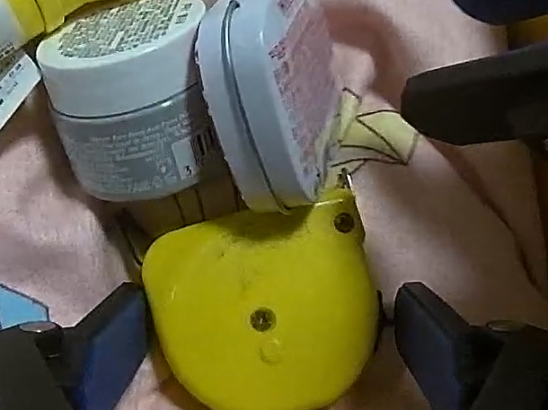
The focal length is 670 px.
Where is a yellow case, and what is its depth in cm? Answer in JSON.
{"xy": [261, 302], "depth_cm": 14.2}
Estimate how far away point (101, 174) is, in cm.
14.1
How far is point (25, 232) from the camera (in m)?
0.139
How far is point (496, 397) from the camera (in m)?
0.083
